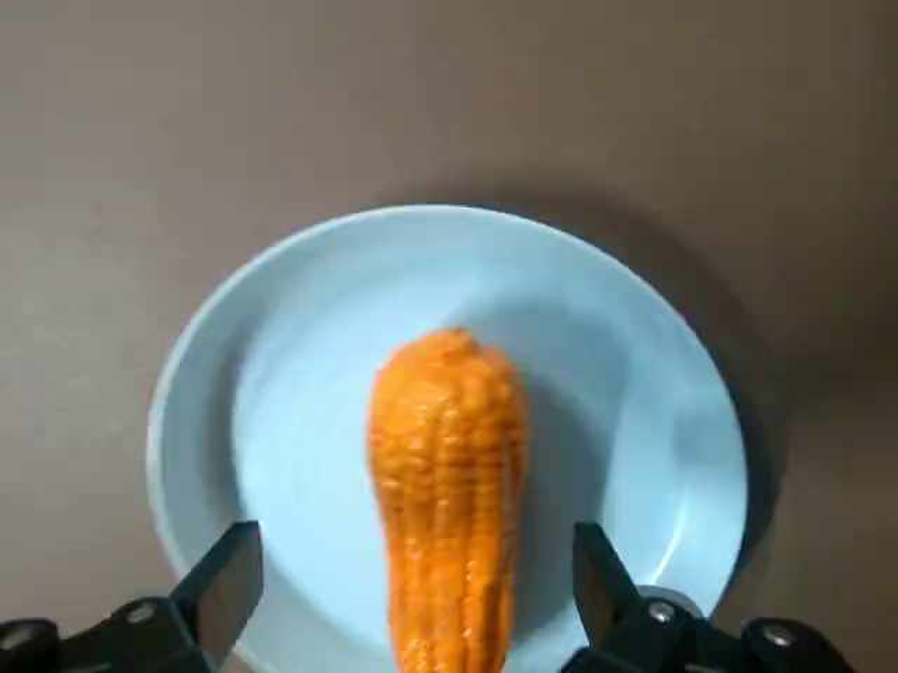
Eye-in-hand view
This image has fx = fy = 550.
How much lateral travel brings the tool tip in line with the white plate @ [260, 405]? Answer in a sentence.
The side-to-side move that centers the gripper on the white plate is 5.5 cm to the left.
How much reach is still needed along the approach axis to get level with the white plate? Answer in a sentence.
Moving straight along its axis, the tool tip reaches the level of the white plate after 2.9 cm.
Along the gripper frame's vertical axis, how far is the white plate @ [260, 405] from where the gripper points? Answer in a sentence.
The TCP, moving up or down in gripper coordinates to center on the white plate @ [260, 405], needs to go 2.9 cm up.
